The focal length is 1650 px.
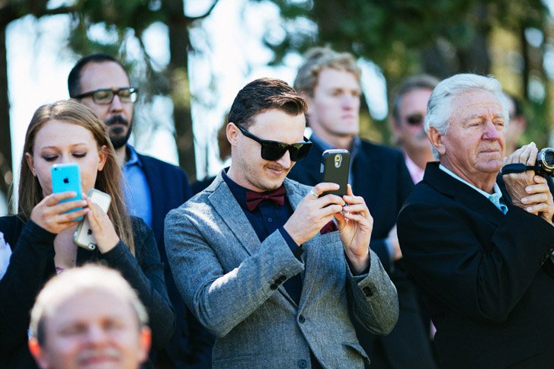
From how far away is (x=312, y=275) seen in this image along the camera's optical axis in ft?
25.0

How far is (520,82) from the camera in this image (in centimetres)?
3019

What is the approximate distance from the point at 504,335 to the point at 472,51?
1477cm

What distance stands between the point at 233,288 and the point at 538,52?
24264mm

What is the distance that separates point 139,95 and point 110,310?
1075 cm

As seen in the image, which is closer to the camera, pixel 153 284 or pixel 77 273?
pixel 77 273

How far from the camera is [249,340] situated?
24.4 ft

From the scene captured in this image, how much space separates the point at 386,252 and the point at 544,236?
2.14 metres

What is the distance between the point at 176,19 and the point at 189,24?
561mm

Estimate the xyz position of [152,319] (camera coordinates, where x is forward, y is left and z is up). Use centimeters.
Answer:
(724, 55, -60)

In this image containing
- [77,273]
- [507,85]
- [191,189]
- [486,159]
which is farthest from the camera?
[507,85]

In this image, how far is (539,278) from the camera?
812 cm

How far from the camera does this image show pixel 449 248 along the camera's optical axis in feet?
26.4

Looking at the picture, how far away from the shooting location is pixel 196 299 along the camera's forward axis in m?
7.25

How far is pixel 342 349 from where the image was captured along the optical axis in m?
7.50

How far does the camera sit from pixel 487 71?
22189 millimetres

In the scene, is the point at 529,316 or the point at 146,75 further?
the point at 146,75

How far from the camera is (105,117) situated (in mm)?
10085

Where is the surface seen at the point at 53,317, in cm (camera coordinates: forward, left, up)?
(472, 64, -38)

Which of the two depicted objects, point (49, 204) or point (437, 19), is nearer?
point (49, 204)

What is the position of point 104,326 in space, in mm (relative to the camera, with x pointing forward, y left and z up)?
(4707, 492, -405)

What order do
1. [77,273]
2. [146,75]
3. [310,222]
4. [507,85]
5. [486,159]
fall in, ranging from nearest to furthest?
[77,273] < [310,222] < [486,159] < [146,75] < [507,85]

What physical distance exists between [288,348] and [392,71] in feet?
34.6
